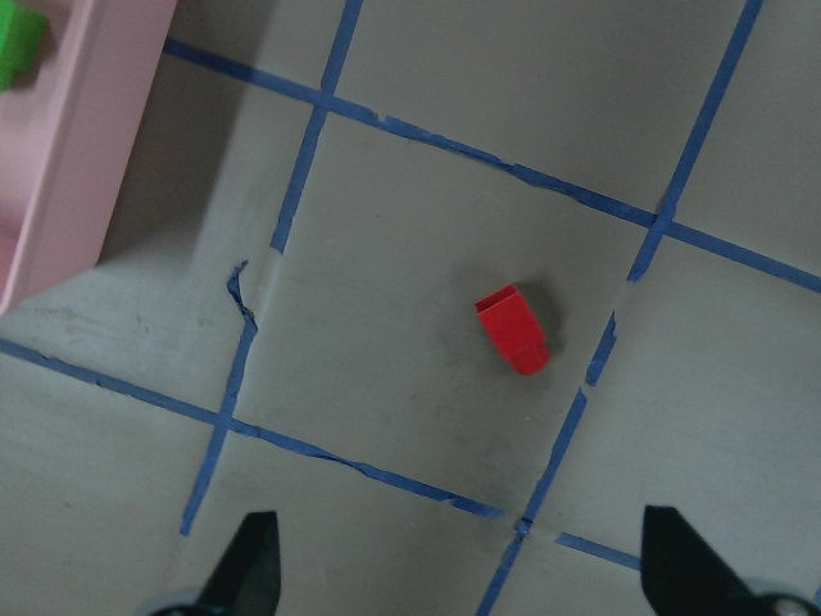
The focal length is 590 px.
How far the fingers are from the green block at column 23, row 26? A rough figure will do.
Roughly 0.39m
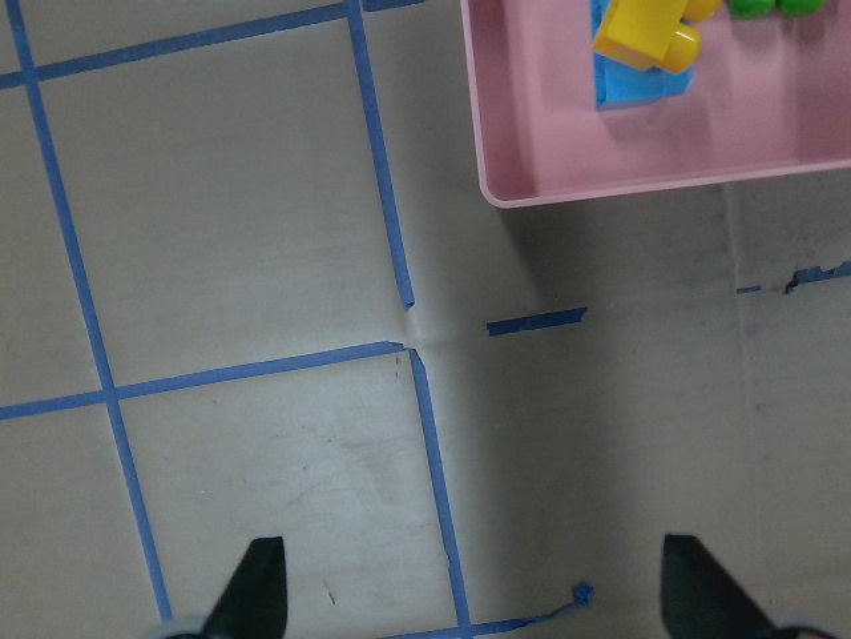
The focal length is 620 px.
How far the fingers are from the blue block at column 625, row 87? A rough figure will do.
Roughly 0.34m
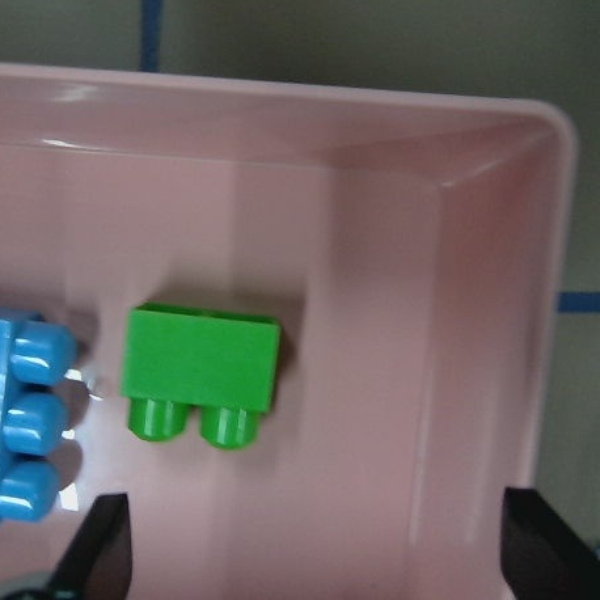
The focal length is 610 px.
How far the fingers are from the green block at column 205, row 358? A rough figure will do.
Roughly 0.11m
